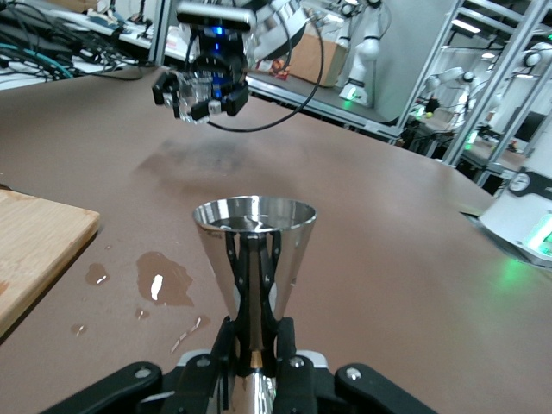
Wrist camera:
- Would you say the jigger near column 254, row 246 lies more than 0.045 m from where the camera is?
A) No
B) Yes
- B
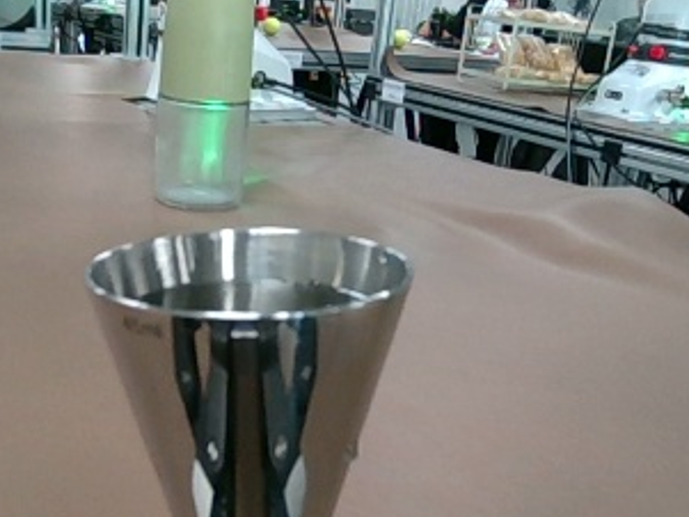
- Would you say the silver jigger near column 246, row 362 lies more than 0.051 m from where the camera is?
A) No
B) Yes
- B
